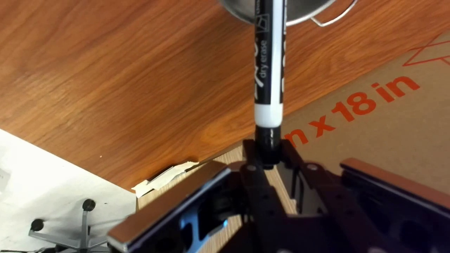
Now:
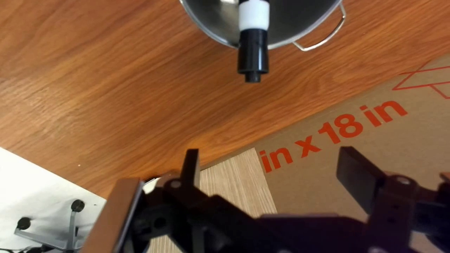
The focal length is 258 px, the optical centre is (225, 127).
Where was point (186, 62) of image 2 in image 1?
[203, 48]
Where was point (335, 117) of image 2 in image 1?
[347, 96]
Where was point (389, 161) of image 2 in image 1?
[404, 134]
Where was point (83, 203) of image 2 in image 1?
[93, 202]
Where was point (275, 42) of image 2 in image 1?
[295, 18]
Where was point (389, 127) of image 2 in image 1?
[402, 102]
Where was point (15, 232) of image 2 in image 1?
[29, 234]
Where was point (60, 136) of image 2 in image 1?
[83, 127]
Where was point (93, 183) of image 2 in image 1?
[114, 174]
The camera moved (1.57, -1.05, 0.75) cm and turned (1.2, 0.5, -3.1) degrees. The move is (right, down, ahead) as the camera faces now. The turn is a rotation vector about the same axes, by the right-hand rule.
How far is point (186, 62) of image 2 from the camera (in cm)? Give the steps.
Same point in image 1: (203, 48)
Lens distortion: small
Corrected for the turn = (203, 48) rotated by (-1.2, -0.5, 3.1) degrees = (205, 53)
Disparity in x = 205 - 186 = 19 px
Pixels from centre = 205 - 225 = -20 px
Depth = (focal length × move right - pixels from centre × move ahead) / disparity = (258 × 1.57 - (-20) × 0.75) / 19 = (405.06 - (-15)) / 19 = 420.06 / 19 = 22.1 cm
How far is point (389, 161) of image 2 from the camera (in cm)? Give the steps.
Same point in image 1: (404, 134)
Lens distortion: small
Corrected for the turn = (404, 134) rotated by (-1.2, -0.5, 3.1) degrees = (400, 149)
Disparity in y = 149 - 161 = -12 px
Pixels from centre = 149 - 127 = 22 px
Depth = (focal length × move down - pixels from centre × move ahead) / disparity = (258 × (-1.05) - 22 × 0.75) / (-12) = (-270.9 - 16.5) / (-12) = -287.4 / (-12) = 23.9 cm
